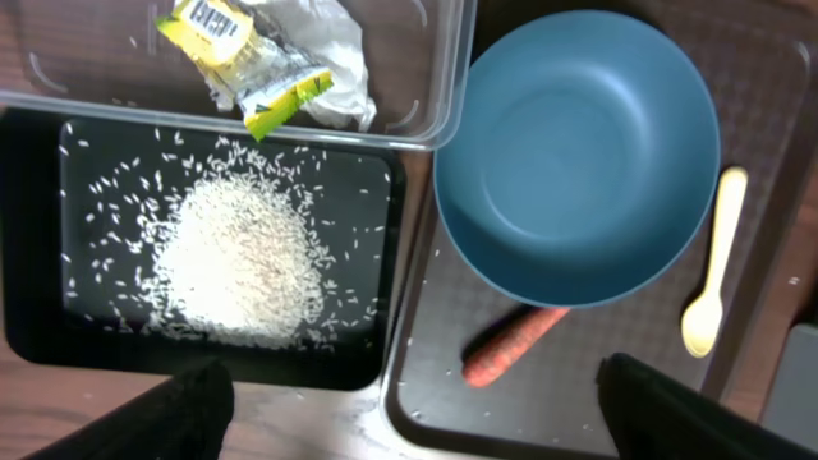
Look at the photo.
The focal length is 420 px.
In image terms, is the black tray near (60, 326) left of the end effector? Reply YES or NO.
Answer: YES.
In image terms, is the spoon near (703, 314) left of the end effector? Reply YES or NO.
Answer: NO.
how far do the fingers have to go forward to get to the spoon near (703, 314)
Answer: 21.7 centimetres.
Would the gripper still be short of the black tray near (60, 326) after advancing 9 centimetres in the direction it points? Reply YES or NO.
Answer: YES.
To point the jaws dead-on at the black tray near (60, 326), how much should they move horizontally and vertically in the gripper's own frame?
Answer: Left: 27.9 centimetres / down: 14.0 centimetres.
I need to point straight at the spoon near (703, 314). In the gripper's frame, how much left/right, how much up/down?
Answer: Right: 25.2 centimetres / down: 15.0 centimetres.
